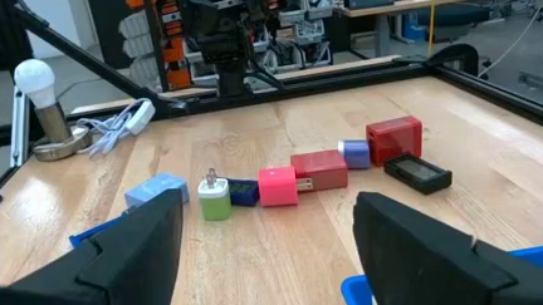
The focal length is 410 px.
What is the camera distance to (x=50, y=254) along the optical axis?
15.40 inches

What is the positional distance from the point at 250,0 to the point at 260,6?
0.091 feet

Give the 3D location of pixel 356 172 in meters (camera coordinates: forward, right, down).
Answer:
(0.481, 0.095, 0.022)

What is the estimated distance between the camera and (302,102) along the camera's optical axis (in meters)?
0.73

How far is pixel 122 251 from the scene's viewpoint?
0.222 ft

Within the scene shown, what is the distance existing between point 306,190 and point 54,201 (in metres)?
0.31

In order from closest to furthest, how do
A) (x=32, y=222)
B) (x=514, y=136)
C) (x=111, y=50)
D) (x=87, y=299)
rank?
(x=87, y=299), (x=32, y=222), (x=514, y=136), (x=111, y=50)

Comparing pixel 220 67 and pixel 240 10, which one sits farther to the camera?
pixel 220 67

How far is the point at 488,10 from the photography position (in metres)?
3.08

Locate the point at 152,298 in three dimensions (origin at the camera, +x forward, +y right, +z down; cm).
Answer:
(7.9, -2.3, 2.9)

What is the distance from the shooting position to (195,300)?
31.9 cm

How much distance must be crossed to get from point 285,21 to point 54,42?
177.4 centimetres

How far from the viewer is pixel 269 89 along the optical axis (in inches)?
29.94

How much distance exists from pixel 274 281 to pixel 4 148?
2.156 feet

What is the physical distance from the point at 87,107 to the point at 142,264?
0.84 meters

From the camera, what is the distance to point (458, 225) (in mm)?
377

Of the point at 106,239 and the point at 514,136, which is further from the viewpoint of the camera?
the point at 514,136

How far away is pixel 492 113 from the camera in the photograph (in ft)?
1.93

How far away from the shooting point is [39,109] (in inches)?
23.75

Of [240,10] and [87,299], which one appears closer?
[87,299]

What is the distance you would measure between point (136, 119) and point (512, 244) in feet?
1.76

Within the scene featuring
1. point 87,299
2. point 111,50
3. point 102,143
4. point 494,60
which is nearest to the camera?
point 87,299

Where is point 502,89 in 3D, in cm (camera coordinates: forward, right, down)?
(62.4, 33.3, -9.3)
